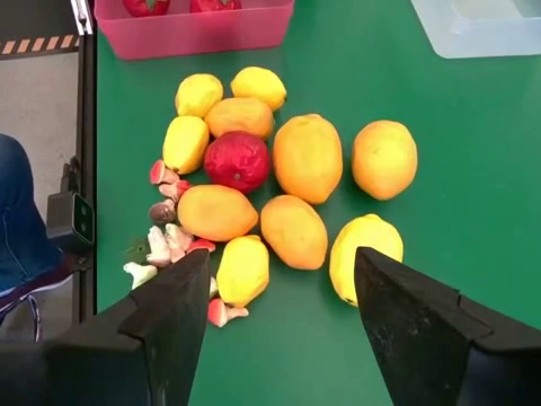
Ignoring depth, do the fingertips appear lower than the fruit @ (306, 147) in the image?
yes

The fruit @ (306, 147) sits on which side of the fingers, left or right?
right

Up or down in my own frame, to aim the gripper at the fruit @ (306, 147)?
down

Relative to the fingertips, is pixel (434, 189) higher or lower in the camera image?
higher

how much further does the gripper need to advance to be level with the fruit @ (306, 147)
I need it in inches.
roughly 11.0 inches

